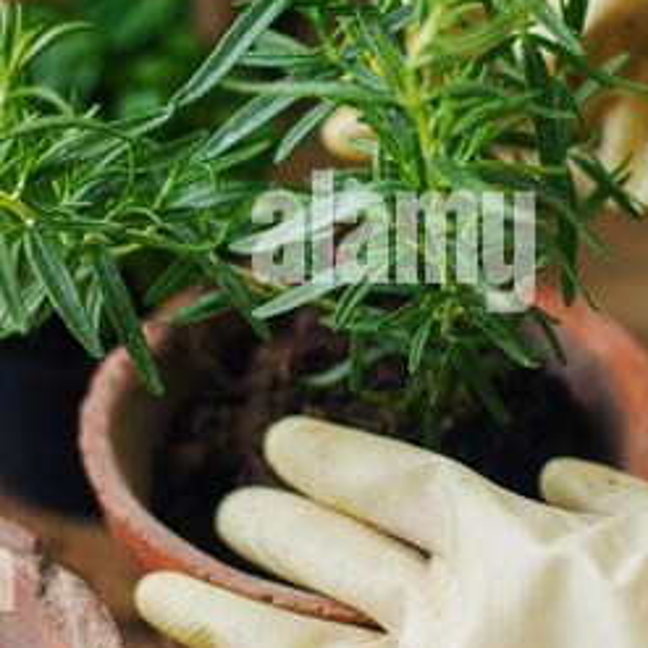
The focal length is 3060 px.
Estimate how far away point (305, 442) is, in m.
0.76
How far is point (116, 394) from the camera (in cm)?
80.3
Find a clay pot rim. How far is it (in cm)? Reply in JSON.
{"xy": [200, 562], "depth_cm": 74.5}
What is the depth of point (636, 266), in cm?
104.4
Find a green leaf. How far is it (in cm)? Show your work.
Location: (124, 316)
Edges: (93, 245), (156, 392)
Size in the image = √((156 - 93)² + (392 - 245)²) = 160 px
Actual size ≈ 3.7 cm
Depth = focal length · actual size / size in the image = 3060 · 3.7 / 160 = 70.8 cm
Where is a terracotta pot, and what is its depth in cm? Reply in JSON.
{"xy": [156, 546], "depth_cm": 75.1}
